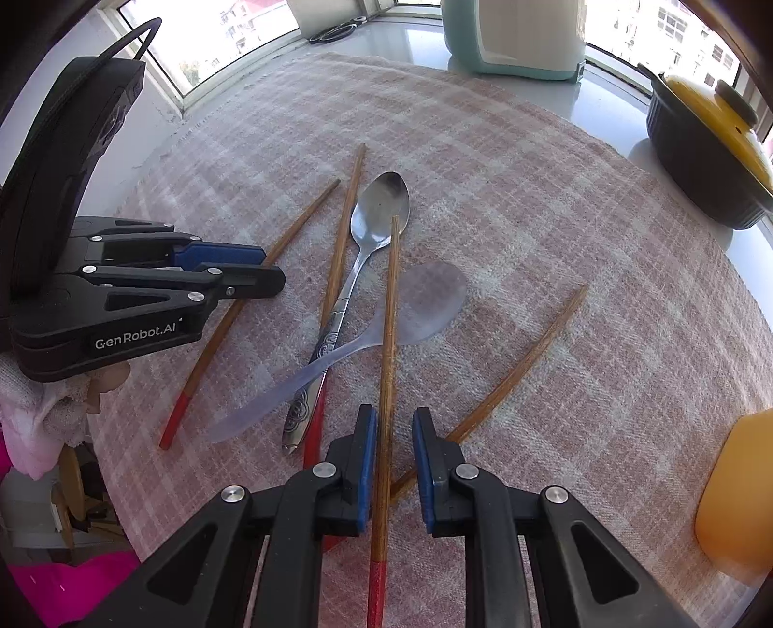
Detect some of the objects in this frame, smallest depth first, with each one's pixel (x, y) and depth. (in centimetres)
1. wooden chopstick: [380, 506], 11.8 cm
2. wooden chopstick: [312, 439], 13.5 cm
3. metal spoon: [431, 295], 14.8 cm
4. metal spoon: [387, 196], 16.1 cm

